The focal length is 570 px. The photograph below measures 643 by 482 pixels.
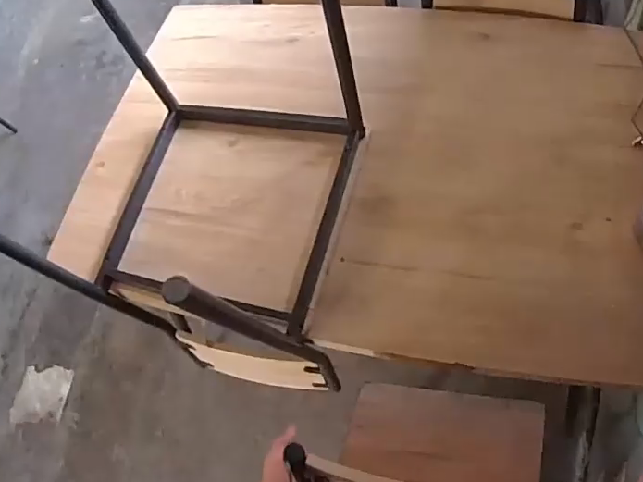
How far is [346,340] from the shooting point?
2.767 feet

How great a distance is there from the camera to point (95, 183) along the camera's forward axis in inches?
41.57

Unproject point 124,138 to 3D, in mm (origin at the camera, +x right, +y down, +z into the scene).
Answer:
(-394, -197, 1074)

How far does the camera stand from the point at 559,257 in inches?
31.94

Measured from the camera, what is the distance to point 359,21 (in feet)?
3.578

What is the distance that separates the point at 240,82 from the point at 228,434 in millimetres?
1030

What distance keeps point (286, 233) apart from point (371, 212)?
139mm

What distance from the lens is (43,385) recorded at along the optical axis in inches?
67.40

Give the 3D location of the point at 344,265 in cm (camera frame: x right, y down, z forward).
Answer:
(3.5, 3.8, 88.4)

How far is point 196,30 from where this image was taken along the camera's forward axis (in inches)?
46.52

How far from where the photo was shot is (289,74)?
104.2cm

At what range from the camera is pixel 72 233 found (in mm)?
1003

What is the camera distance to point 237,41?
1127 mm

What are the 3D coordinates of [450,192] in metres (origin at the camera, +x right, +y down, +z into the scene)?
(0.207, -0.075, 0.892)
